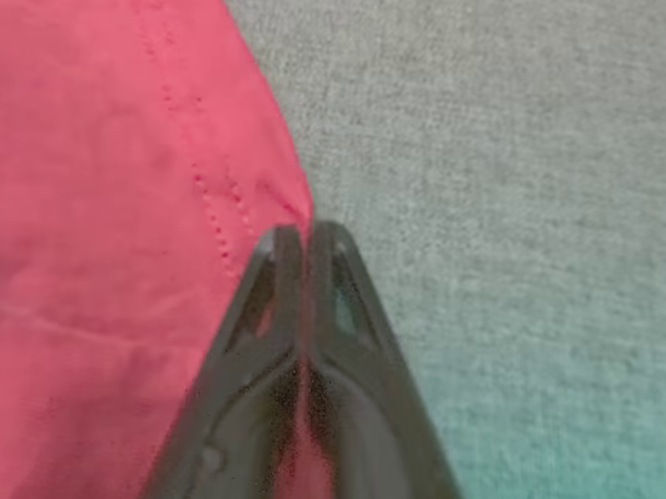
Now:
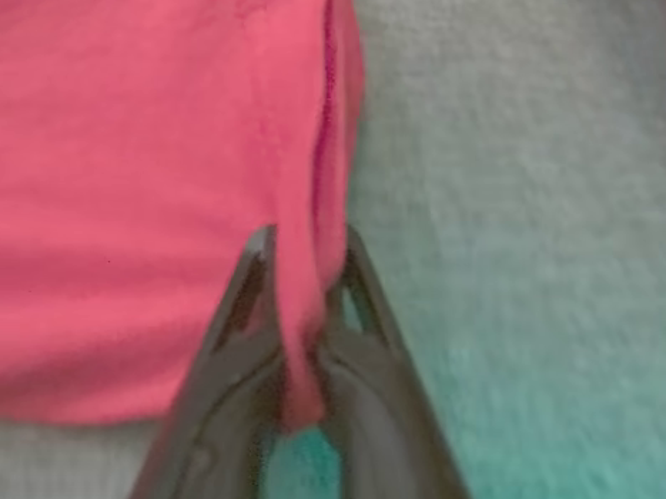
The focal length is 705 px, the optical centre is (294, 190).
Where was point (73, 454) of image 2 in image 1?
out of view
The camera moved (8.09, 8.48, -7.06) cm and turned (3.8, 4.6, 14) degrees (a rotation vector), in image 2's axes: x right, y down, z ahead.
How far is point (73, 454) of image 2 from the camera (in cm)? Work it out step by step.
In image 1: out of view, so can't triangulate
Depth by eye ≈ 9.3 cm
